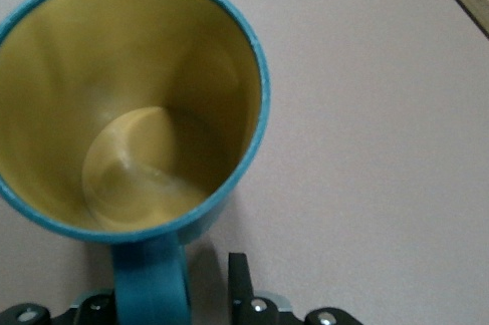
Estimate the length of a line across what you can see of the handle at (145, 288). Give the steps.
Actual size ≈ 1.9 cm
Edges: (116, 291), (187, 284)
Apparent size = √((187 − 116)² + (291 − 284)²) = 71 px
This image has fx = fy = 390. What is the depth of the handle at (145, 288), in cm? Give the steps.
Depth = focal length × actual size / apparent size = 390 × 1.9 / 71 = 10.4 cm
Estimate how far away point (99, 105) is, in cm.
17.8
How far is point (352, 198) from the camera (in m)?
0.198
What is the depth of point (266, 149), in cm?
20.5
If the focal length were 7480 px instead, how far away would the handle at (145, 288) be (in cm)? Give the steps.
Depth = focal length × actual size / apparent size = 7480 × 1.9 / 71 = 200.2 cm
